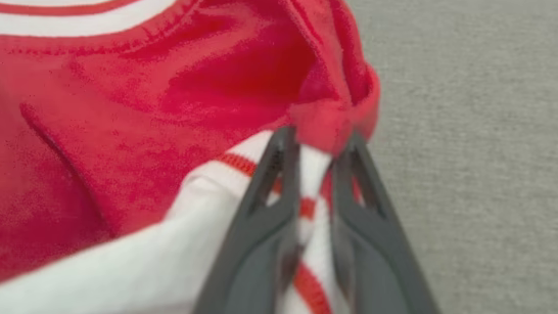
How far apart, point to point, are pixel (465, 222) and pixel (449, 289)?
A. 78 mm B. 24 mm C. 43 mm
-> B
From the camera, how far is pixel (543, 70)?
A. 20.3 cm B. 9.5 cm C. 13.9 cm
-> A
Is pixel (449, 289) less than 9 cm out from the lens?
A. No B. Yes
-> A
